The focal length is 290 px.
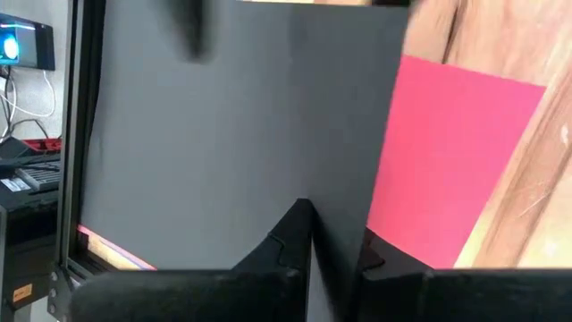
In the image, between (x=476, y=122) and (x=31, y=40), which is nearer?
(x=476, y=122)

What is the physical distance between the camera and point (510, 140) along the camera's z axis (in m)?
0.145

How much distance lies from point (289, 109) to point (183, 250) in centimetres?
15.1

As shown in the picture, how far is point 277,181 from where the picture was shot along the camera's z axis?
19.6 cm

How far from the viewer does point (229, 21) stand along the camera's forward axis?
0.193m

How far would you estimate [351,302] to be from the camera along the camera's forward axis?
0.215ft

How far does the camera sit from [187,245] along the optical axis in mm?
240

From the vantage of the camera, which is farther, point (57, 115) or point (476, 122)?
point (57, 115)

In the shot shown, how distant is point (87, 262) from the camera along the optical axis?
28.2 centimetres

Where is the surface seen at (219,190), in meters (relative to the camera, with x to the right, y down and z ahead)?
(-0.052, 0.021, 0.218)

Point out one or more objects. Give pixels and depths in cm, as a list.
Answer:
- dark sheet [231, 134]: 20.7 cm

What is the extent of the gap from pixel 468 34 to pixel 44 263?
0.977 meters

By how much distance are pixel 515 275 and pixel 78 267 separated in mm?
347

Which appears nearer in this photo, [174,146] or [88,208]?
[174,146]

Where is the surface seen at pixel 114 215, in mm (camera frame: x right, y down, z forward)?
(-162, 48, 268)

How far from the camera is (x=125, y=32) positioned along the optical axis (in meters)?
0.228

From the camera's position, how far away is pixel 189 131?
0.221 m

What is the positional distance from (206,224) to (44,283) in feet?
2.693
